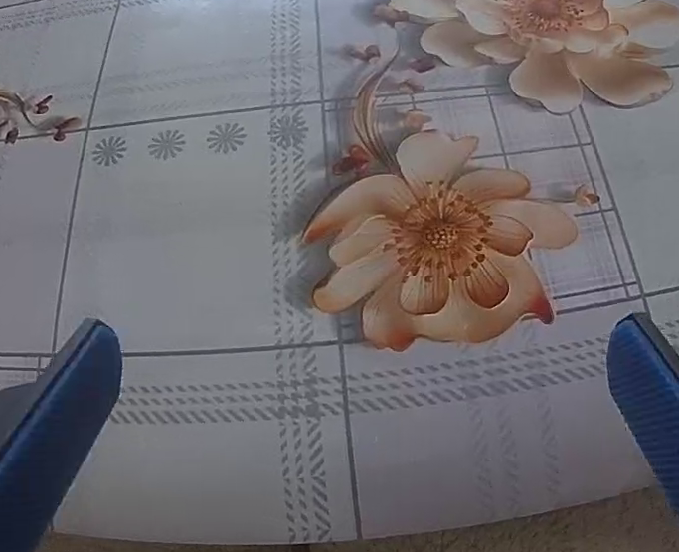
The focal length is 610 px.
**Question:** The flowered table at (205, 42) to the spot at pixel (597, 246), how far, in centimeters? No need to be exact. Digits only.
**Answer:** 18

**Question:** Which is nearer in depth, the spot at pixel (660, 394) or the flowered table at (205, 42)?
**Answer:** spot at pixel (660, 394)

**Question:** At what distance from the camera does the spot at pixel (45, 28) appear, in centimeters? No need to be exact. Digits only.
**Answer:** 27

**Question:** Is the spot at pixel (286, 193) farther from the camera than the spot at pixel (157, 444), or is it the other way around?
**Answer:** spot at pixel (286, 193)

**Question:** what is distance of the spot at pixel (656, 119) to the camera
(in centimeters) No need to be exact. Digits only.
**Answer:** 21

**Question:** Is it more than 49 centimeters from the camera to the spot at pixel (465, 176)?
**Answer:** No

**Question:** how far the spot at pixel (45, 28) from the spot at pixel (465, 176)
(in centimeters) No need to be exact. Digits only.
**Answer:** 22

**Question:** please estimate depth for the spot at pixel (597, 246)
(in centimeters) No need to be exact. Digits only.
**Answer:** 20

